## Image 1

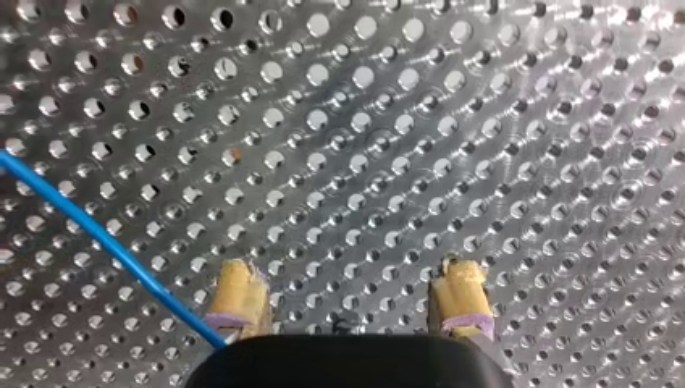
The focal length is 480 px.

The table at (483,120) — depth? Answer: 21.9 cm
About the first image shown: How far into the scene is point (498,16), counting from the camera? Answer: 20.1 cm
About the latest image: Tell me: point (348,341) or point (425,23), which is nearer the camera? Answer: point (348,341)
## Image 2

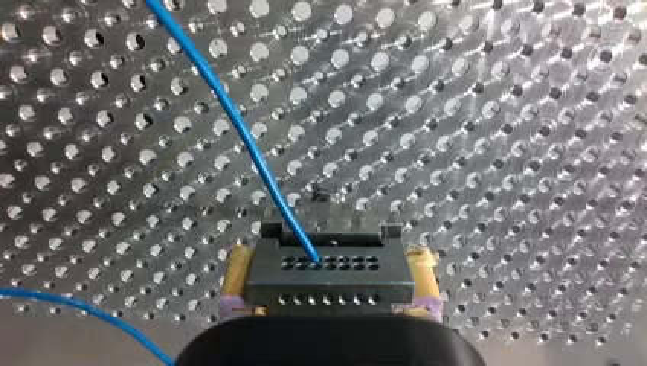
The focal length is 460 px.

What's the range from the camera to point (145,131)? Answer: 24.2 cm
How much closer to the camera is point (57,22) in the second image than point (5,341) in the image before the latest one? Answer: 5.6 cm
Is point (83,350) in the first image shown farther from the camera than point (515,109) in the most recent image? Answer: yes
